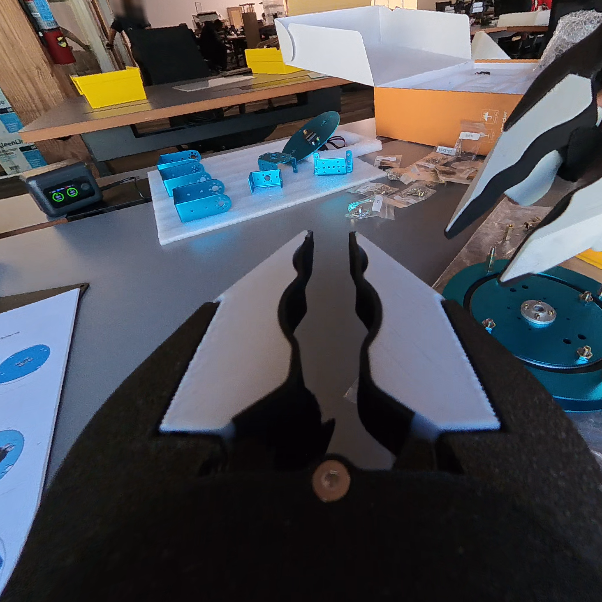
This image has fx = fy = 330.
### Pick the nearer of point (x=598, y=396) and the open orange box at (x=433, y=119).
point (x=598, y=396)

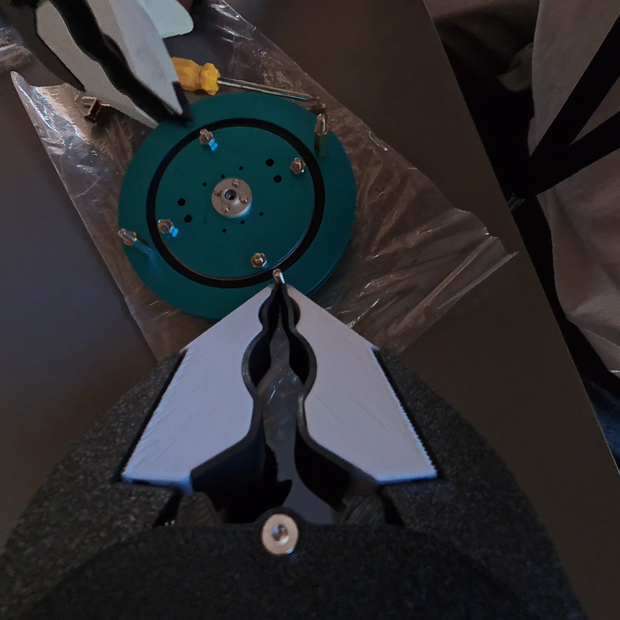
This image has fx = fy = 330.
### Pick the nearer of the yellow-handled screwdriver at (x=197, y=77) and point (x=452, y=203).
point (x=452, y=203)

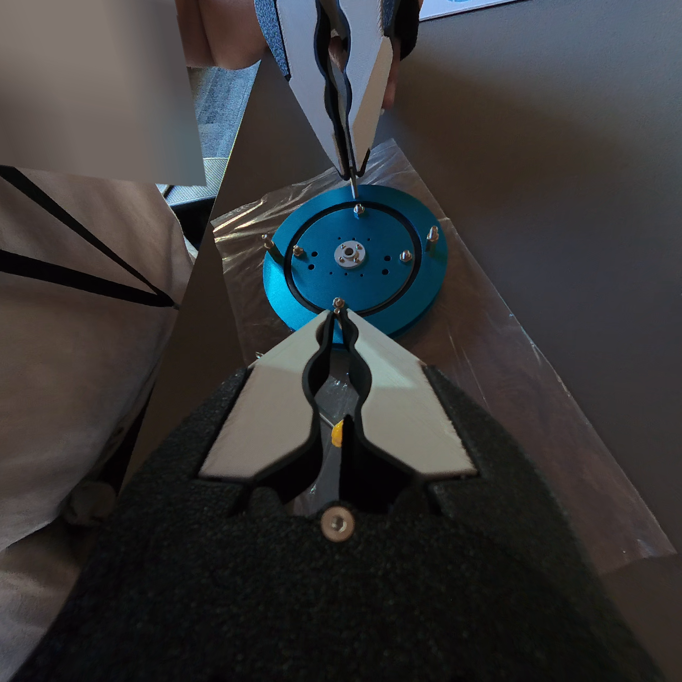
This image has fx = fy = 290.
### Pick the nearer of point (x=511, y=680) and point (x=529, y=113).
point (x=511, y=680)

